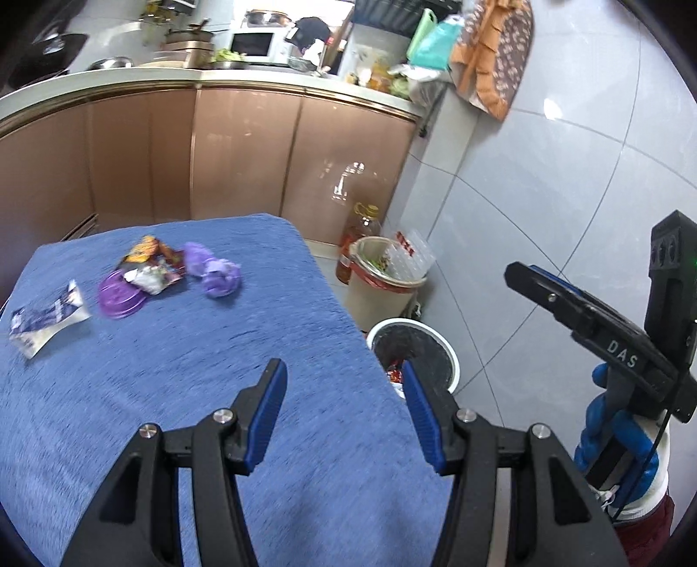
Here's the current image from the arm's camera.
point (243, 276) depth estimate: 36 centimetres.
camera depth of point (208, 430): 7 centimetres.
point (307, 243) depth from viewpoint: 123 centimetres.
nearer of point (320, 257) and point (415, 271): Point (415, 271).
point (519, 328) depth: 49 centimetres.
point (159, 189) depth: 76 centimetres.
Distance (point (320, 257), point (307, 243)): 10 centimetres.
